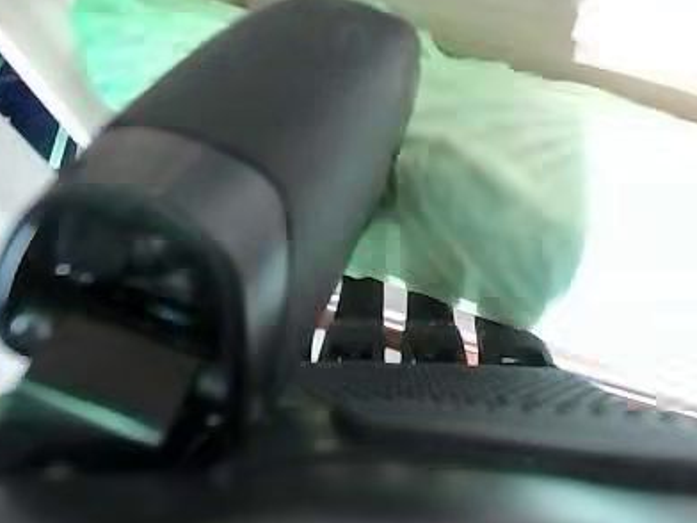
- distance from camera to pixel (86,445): 2.1 inches
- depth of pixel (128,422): 2.0 inches
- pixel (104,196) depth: 2.0 inches
